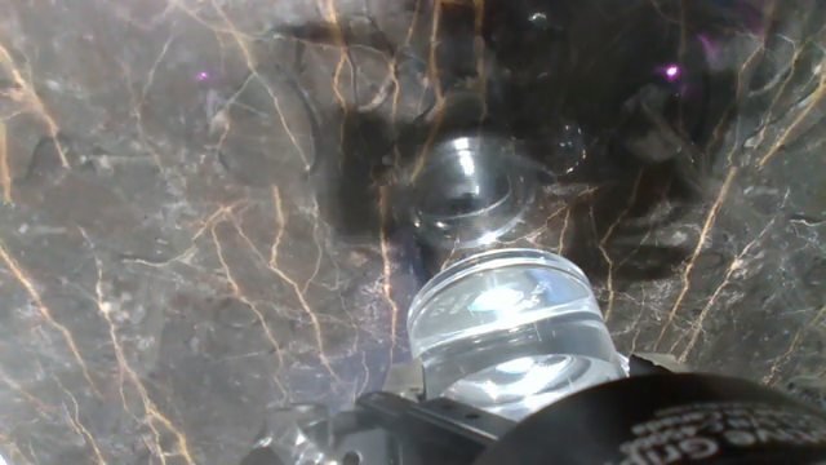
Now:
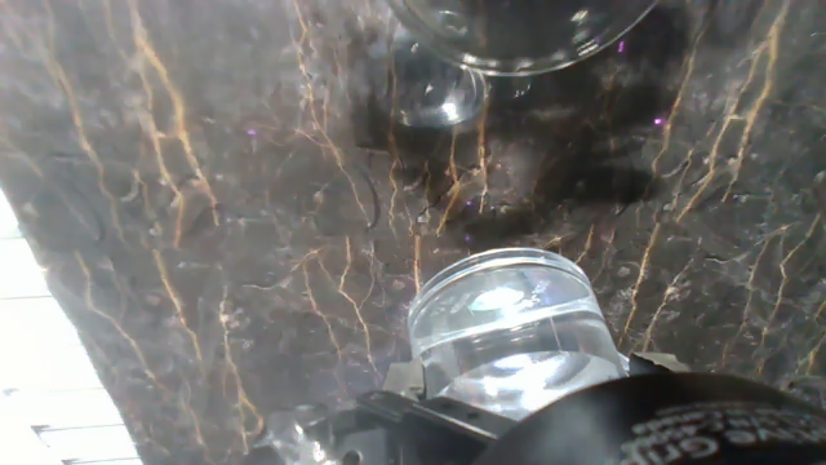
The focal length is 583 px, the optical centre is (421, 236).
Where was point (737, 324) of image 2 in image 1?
[816, 309]
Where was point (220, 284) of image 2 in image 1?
[88, 259]
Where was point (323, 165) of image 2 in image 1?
[223, 66]
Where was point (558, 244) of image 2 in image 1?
[589, 199]
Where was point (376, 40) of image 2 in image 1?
out of view
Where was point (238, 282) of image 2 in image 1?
[115, 255]
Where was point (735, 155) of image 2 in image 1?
out of view
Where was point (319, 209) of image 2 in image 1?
[225, 142]
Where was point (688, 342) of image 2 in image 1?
[749, 332]
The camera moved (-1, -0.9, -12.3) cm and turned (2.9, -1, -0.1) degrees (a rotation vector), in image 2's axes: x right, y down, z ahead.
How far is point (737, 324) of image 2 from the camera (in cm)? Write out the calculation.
Match in image 1: (816, 309)
Lens distortion: small
With the camera's turn undone = (816, 309) rotated by (-2.9, 1, 0.1) degrees = (834, 341)
Parallax in x = 834 - 737 = 97 px
Pixels from centre = 834 - 421 = 413 px
Depth = (focal length * move right - pixels from centre * move ahead) / parallax = (583 * (-1) - 413 * (-12.3)) / 97 = (-583 - (-5079.9)) / 97 = 4496.9 / 97 = 46.4 cm
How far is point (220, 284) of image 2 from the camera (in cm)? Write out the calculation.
Match in image 1: (88, 259)
Lens distortion: small
With the camera's turn undone = (88, 259) rotated by (-2.9, 1, 0.1) degrees = (100, 288)
Parallax in x = 100 - 220 = -120 px
Pixels from centre = 100 - 421 = -321 px
Depth = (focal length * move right - pixels from centre * move ahead) / parallax = (583 * (-1) - (-321) * (-12.3)) / (-120) = (-583 - 3948.3) / (-120) = -4531.3 / (-120) = 37.8 cm
